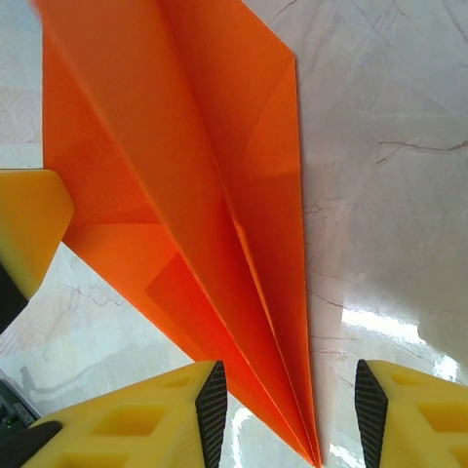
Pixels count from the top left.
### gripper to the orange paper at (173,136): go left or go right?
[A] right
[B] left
B

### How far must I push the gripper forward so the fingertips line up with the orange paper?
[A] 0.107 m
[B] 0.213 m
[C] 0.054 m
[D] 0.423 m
C

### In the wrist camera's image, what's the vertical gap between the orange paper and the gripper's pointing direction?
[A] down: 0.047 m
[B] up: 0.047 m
B

